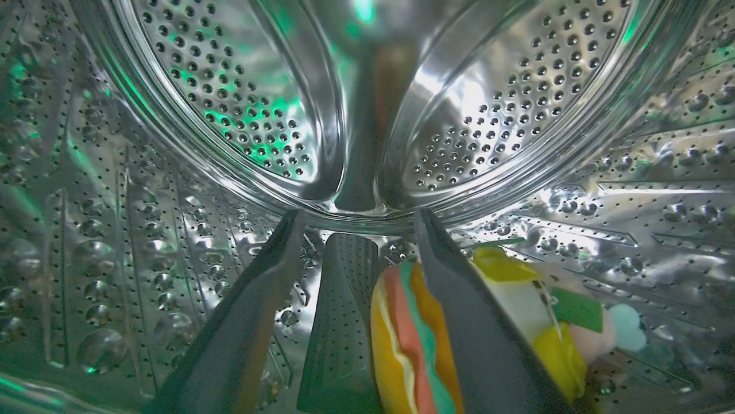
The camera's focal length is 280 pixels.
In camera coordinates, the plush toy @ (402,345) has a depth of 6 in.
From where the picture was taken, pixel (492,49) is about 11 in away.
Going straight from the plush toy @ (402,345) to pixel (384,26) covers 11 in.
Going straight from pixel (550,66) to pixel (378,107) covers 7 in.
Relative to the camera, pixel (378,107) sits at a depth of 11 in.
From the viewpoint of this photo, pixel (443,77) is 12 in away.
